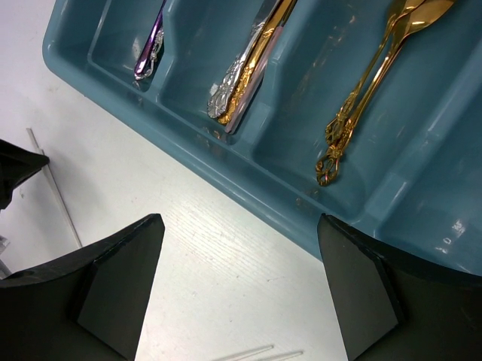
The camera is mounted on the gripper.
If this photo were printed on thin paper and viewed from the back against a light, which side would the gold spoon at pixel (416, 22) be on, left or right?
Left
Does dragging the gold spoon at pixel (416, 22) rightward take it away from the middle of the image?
Yes
